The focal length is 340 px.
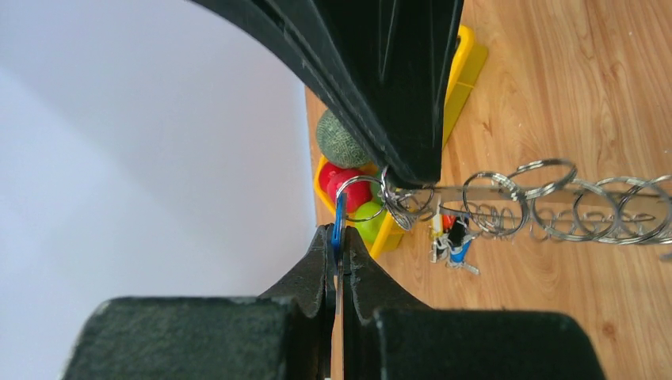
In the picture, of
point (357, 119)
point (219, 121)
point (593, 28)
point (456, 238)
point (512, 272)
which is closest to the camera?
point (357, 119)

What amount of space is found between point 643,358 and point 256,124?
0.797 metres

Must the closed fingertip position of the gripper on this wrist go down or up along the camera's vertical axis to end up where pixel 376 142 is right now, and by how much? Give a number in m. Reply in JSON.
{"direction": "up", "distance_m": 0.034}

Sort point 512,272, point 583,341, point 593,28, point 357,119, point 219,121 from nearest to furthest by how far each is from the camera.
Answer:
point 583,341 → point 357,119 → point 593,28 → point 512,272 → point 219,121

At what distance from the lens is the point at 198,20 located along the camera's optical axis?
82.4cm

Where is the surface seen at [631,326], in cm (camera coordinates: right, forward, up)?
(27.4, 32.2, -12.7)

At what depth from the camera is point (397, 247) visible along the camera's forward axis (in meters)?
0.601

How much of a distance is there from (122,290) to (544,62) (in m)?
0.778

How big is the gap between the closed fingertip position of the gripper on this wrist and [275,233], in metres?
0.695

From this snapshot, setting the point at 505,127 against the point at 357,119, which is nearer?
the point at 357,119

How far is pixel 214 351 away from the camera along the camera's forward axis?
0.101ft

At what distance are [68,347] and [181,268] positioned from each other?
0.217 meters

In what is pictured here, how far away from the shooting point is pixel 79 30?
0.687m

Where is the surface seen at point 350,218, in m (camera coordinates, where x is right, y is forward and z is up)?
(0.014, 0.583, -0.043)

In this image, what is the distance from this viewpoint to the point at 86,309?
616 millimetres

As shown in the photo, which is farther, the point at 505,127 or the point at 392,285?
the point at 505,127

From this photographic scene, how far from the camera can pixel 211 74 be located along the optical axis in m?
0.816

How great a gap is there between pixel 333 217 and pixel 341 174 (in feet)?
0.686

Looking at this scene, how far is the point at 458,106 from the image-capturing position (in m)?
0.477

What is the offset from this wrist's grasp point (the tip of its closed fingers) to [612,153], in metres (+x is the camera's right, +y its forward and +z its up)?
(0.269, 0.186, 0.057)

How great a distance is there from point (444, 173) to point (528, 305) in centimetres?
20.8

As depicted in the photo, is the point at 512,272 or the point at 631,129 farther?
the point at 512,272

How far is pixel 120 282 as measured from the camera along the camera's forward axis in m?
0.648

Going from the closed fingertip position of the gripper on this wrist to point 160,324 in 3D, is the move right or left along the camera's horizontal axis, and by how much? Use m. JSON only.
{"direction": "left", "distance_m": 0.016}

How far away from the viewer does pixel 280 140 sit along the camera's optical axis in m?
0.874

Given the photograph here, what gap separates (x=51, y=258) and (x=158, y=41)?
0.500 metres

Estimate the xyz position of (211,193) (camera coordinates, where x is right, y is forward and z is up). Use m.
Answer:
(-0.292, 0.765, 0.000)
